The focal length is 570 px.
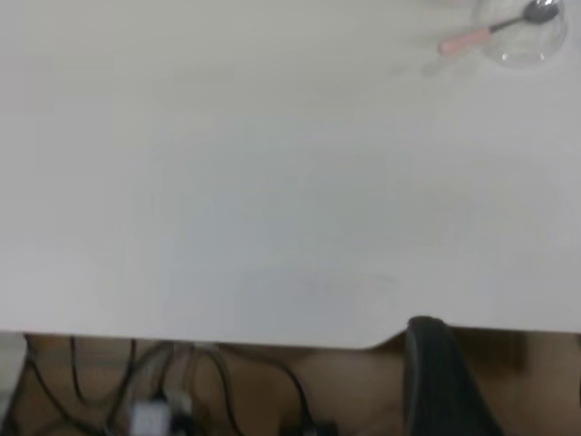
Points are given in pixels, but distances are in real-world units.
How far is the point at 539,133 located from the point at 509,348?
0.811 m

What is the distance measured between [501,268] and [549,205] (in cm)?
7.3

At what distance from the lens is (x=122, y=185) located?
1.764 feet

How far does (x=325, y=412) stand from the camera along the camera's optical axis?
1202 millimetres

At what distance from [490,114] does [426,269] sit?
16.0cm

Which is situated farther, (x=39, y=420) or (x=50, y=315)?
(x=39, y=420)

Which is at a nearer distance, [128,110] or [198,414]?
[128,110]

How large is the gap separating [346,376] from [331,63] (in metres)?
0.823

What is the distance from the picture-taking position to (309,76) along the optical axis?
1.816ft

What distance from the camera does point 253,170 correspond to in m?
0.537

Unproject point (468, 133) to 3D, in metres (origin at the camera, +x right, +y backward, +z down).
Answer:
(0.166, -0.537, -0.079)

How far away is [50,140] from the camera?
548 mm

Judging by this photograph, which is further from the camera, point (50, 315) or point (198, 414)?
point (198, 414)

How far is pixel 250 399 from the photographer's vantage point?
121.5cm

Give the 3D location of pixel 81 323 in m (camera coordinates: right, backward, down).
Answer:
(-0.185, -0.515, 0.094)

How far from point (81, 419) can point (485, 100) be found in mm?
1079

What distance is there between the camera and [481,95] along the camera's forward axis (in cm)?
54.3

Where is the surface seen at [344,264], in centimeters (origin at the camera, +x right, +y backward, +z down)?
(4.9, -51.6, 4.2)

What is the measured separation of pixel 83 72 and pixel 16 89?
0.215 feet

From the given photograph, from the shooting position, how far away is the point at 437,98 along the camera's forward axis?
54.5 cm

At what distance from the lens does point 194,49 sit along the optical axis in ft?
1.843
